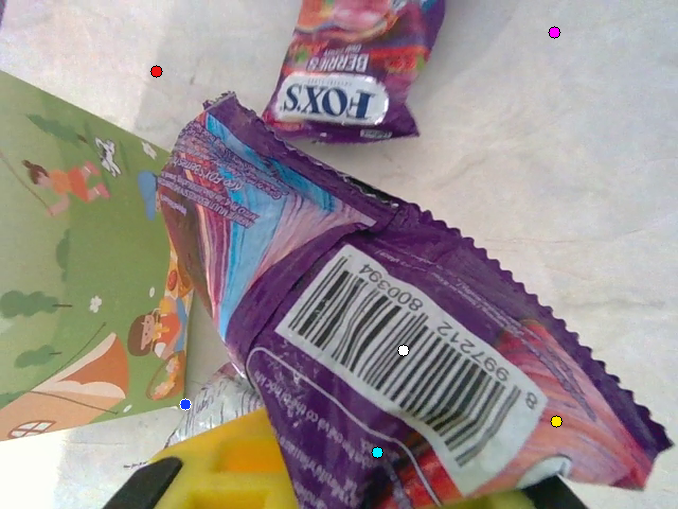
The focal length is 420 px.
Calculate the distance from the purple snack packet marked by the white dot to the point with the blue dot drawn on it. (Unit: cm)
33.4 cm
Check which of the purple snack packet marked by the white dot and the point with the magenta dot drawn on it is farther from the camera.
the point with the magenta dot drawn on it
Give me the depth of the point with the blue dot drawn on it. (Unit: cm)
34.5 cm
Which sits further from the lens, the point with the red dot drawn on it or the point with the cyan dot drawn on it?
the point with the red dot drawn on it
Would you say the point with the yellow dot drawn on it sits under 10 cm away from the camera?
yes
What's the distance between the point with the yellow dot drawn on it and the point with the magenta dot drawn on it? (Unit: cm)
31.0 cm
